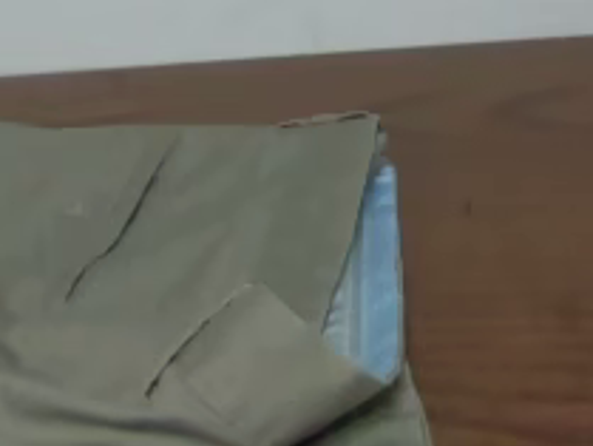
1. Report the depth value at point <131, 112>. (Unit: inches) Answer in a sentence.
Point <131, 112> sits 22.6 in from the camera.
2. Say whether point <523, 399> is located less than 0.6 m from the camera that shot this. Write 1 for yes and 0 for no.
1
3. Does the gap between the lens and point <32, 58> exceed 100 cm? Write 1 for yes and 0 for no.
0
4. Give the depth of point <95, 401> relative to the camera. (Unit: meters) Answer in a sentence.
The estimated depth of point <95, 401> from the camera is 0.306 m.
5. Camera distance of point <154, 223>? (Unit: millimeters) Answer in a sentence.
The estimated depth of point <154, 223> from the camera is 415 mm.
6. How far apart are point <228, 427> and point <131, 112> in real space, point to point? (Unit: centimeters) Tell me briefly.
Straight-line distance, point <228, 427> to point <131, 112>: 33.7 cm.
